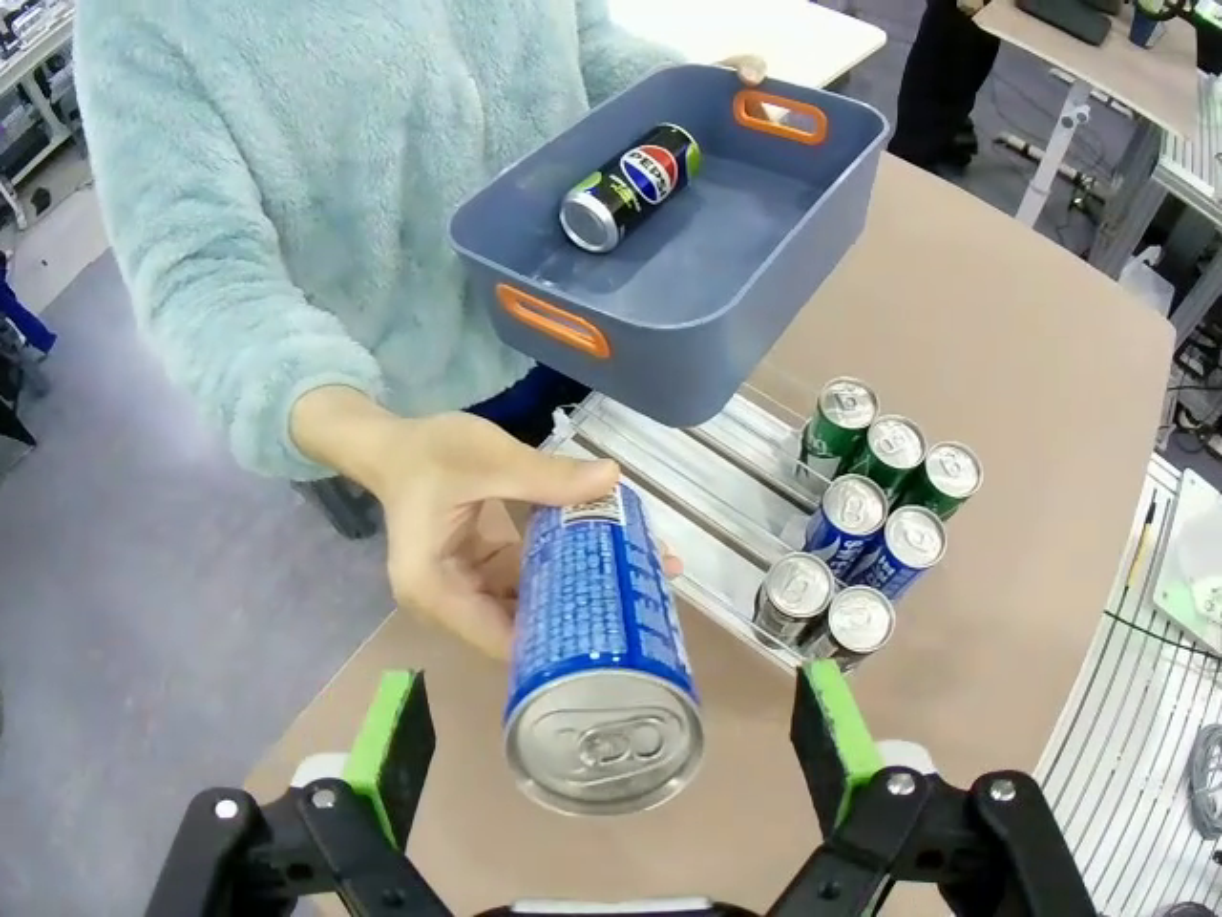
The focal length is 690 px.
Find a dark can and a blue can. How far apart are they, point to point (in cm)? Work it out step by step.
Dark can: at (860, 621), depth ≈ 48.5 cm
Blue can: at (850, 514), depth ≈ 50.8 cm
Difference in the image plane ≈ 7.9 cm
Depth difference = 50.8 - 48.5 = 2.3 cm
Straight-line distance = sqrt(difference in the image plane^2 + depth difference^2) = sqrt(7.9^2 + 2.3^2) = 8.2 cm
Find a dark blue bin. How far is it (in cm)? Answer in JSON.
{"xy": [753, 218], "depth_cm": 49.8}
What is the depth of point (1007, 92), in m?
2.511
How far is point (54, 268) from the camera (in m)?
2.362
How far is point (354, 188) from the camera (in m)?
0.466
